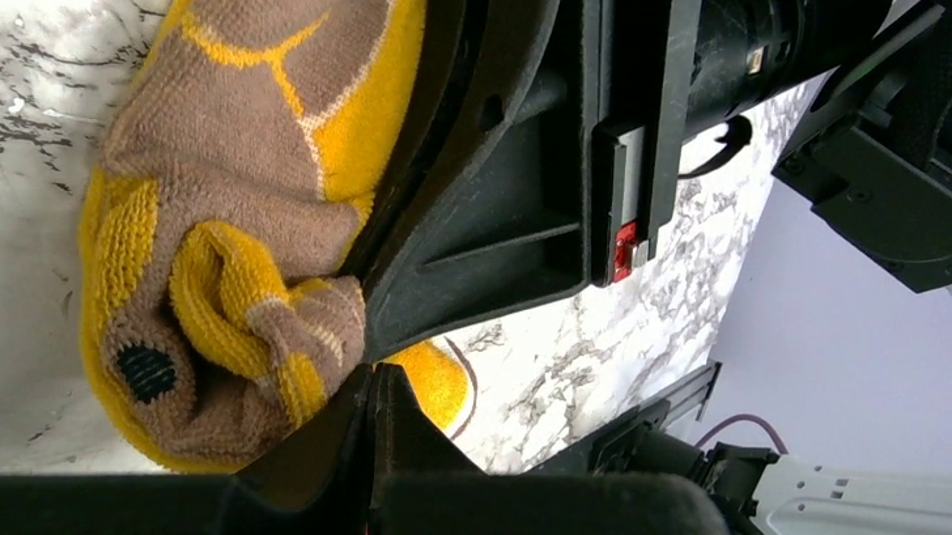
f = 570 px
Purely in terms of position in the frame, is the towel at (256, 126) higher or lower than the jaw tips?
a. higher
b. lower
a
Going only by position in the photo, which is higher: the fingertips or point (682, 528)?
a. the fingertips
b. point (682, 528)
a
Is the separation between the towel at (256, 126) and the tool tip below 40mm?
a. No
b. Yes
a
